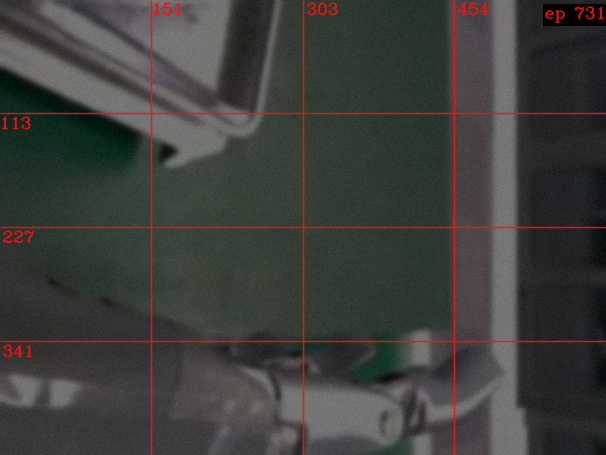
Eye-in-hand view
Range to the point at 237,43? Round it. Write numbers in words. Thirty-two centimetres
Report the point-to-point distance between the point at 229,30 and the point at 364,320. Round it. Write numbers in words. Thirty-two centimetres
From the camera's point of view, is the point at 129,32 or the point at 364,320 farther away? The point at 364,320
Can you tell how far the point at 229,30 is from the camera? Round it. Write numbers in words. Thirty-two centimetres
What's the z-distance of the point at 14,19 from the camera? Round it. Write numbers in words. Twenty-three centimetres
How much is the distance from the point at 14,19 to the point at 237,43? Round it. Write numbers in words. Twelve centimetres
